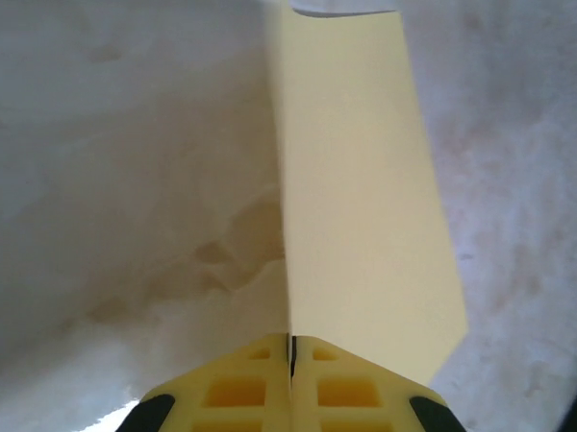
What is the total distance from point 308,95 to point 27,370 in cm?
13.4

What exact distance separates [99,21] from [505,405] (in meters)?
0.342

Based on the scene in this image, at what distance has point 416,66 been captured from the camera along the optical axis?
20.6 cm

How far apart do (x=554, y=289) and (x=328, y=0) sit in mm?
326

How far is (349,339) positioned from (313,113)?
0.341 feet

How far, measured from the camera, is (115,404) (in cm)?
11.3

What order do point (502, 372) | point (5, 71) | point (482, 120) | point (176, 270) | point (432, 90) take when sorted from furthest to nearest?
point (502, 372) > point (482, 120) > point (432, 90) > point (176, 270) > point (5, 71)

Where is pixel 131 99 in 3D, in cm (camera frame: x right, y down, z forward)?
(-4.8, -3.6, 11.6)

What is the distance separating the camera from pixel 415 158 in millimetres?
207

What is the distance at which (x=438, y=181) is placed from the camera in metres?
0.220

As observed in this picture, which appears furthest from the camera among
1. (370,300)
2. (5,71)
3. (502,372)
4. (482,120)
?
(502,372)

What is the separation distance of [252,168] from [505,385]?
0.267 meters

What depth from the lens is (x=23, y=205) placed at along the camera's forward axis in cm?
9.9

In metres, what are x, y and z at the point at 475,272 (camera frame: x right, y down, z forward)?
(0.124, 0.037, 0.249)

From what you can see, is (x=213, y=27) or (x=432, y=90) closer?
(x=213, y=27)

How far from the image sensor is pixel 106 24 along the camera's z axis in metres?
0.111

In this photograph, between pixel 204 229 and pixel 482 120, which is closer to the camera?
pixel 204 229

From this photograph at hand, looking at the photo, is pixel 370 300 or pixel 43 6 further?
pixel 370 300

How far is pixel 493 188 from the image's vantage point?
26.4 cm

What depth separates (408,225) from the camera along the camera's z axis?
0.203 metres

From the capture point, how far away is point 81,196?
4.24 inches

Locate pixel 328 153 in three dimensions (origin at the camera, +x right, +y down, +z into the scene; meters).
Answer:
(0.018, -0.028, 0.166)

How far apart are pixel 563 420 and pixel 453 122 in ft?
1.080
